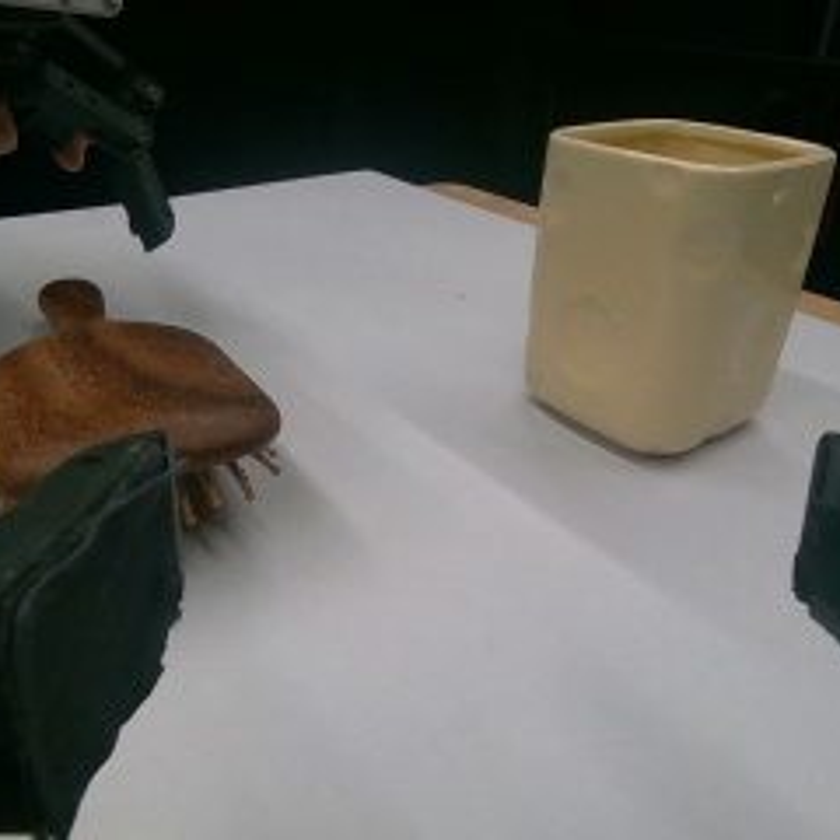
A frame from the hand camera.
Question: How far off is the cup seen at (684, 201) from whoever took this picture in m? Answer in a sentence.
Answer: It's roughly 0.237m from the lens.

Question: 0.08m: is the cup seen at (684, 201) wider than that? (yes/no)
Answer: yes

